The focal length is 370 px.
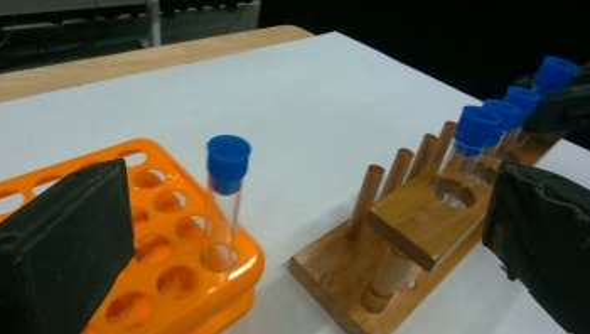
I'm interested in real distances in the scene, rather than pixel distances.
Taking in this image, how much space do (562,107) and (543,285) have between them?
0.587ft

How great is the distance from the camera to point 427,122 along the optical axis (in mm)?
419

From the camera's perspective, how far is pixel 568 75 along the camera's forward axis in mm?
216

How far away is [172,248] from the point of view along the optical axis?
0.173 meters

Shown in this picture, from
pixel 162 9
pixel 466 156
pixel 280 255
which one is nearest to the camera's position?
pixel 466 156

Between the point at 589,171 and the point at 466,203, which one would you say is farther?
the point at 589,171

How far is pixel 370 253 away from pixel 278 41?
1.418 feet

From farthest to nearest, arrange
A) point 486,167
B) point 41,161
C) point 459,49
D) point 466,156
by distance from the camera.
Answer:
point 459,49, point 41,161, point 486,167, point 466,156

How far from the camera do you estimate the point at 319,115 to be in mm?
388

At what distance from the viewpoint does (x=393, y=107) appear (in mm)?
434

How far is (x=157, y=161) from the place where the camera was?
0.218m

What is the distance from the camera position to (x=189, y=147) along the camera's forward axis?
309 millimetres

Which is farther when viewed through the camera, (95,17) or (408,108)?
(95,17)

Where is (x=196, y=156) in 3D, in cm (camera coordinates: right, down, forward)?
(-8.3, -0.9, 30.3)

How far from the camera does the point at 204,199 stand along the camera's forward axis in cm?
20.0

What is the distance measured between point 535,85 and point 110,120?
0.322 m

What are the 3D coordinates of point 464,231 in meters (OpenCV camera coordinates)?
(0.074, 0.028, 0.164)

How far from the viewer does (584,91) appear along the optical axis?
0.208 m

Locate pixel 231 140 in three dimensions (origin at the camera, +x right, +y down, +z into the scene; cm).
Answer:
(-2.4, -1.0, 13.8)

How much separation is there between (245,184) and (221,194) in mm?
146

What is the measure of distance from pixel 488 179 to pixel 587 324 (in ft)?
0.498

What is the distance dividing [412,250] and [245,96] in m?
0.281

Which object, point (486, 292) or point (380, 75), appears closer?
point (486, 292)
